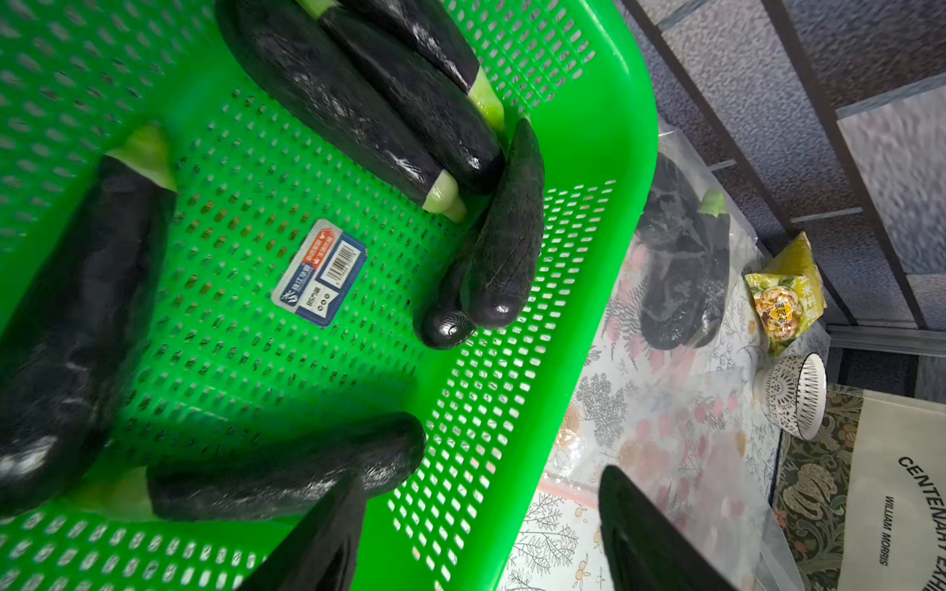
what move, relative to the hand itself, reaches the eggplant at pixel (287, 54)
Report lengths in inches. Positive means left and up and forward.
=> [+3.5, +4.4, +4.9]
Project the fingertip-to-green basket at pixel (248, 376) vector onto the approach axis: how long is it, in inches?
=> 3.3
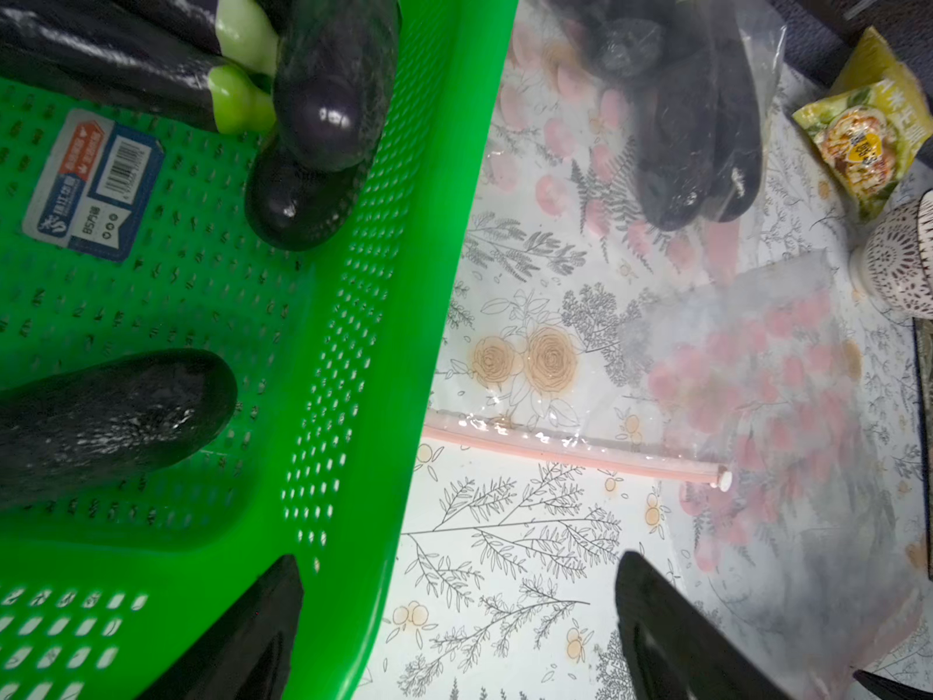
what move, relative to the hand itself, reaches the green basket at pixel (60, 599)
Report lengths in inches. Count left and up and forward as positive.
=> [+5.4, -1.8, +0.9]
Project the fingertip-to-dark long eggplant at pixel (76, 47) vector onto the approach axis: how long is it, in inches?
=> 4.3
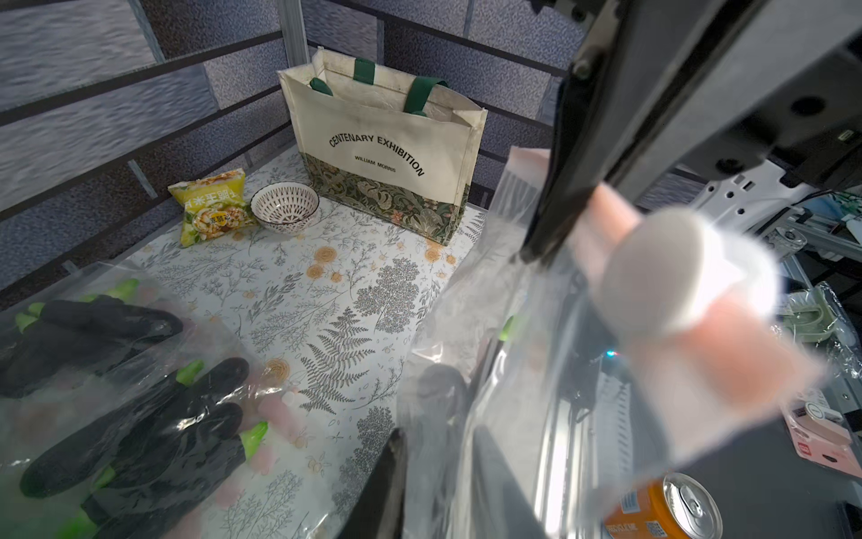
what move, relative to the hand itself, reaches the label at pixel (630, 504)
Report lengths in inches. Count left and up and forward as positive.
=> [-8.3, -10.8, +4.8]
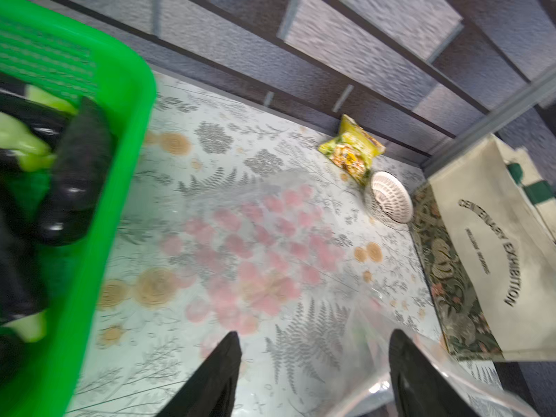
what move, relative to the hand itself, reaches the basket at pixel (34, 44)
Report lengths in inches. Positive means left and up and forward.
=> [+11.1, +4.7, +8.7]
